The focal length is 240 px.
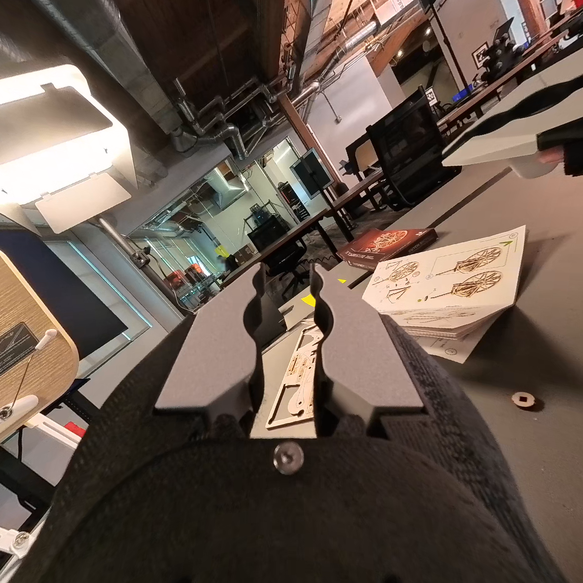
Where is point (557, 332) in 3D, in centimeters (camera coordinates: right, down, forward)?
(16.2, 2.5, 14.9)

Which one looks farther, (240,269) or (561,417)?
(240,269)

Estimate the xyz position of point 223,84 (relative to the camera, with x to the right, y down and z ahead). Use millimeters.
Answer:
(-1168, -3529, 4172)

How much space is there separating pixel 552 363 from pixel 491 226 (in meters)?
0.214

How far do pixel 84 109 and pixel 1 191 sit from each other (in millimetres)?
256

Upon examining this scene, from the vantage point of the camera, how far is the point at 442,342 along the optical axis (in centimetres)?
19.7

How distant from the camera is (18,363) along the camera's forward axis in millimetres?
294

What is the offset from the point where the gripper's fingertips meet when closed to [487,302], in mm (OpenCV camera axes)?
(160, 24, 48)

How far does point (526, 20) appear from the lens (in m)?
4.637

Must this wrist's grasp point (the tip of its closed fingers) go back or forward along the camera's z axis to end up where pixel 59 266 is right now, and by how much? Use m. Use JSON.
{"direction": "forward", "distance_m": 1.649}

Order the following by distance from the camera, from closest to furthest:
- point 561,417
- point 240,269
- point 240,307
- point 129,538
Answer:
point 129,538 → point 240,307 → point 561,417 → point 240,269

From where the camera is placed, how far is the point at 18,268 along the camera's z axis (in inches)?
60.20

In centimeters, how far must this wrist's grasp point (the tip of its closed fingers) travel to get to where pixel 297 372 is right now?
17.8

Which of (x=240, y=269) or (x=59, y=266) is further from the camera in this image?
(x=240, y=269)

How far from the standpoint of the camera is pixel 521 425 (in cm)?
12.4

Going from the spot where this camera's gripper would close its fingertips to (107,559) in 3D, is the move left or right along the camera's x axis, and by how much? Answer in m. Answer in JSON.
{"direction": "left", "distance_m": 0.029}

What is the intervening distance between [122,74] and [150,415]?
350.5 centimetres

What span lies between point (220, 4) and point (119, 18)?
6.333 ft

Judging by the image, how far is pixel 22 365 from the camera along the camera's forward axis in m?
0.294

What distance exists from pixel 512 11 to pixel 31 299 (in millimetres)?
8303

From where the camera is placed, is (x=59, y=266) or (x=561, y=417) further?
(x=59, y=266)

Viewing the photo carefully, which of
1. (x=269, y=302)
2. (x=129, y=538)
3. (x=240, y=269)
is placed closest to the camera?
(x=129, y=538)

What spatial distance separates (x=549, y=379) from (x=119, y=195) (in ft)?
2.549

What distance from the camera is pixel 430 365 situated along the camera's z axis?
75 mm

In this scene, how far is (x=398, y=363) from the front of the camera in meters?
0.076

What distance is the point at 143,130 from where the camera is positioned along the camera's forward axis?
3.831m

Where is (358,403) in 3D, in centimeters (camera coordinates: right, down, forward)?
(1.8, 3.0, 6.5)
